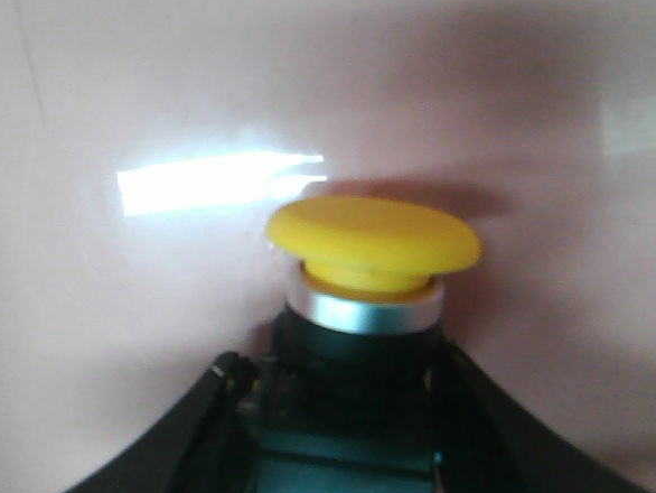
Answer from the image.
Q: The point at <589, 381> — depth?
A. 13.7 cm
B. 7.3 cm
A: A. 13.7 cm
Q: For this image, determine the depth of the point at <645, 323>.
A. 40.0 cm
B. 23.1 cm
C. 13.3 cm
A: C. 13.3 cm
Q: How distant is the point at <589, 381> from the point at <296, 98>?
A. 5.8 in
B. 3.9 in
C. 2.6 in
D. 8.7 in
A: B. 3.9 in
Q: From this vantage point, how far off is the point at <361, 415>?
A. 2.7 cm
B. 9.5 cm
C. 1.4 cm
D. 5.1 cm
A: B. 9.5 cm
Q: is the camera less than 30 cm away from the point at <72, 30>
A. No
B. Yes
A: B. Yes
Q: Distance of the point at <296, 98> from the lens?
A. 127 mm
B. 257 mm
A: A. 127 mm
